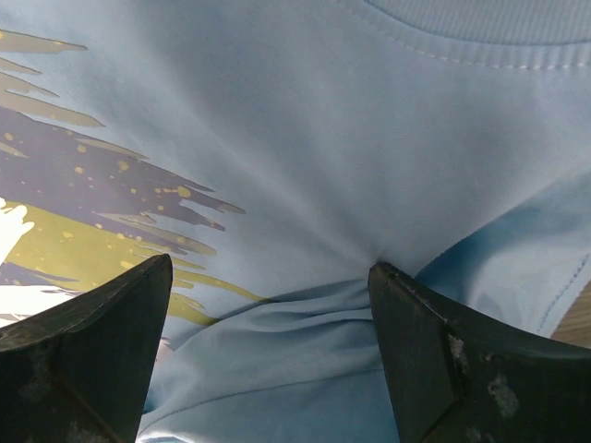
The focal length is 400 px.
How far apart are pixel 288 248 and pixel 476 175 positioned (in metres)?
0.069

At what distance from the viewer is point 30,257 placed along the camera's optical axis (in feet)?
0.576

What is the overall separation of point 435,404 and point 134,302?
0.081 meters

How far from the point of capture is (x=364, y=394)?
0.542 feet

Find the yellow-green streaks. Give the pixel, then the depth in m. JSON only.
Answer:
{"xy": [125, 247], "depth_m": 0.163}

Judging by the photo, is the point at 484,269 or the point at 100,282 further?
the point at 100,282

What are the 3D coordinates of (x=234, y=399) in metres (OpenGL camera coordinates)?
(-0.027, -0.076, -0.170)

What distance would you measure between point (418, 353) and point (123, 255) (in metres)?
0.124

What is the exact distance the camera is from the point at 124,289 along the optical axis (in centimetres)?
10.5

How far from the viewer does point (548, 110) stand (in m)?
0.105

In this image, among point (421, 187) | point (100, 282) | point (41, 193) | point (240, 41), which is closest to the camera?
point (240, 41)

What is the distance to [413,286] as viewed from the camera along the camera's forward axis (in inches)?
4.45

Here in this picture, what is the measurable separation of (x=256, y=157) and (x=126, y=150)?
46 millimetres

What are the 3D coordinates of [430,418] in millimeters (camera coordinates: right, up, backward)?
(31, -45, -93)

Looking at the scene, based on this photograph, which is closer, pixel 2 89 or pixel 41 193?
pixel 2 89

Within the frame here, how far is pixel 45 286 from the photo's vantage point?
0.188 m

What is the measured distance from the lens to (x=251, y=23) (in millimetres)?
105

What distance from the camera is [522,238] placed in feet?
0.426
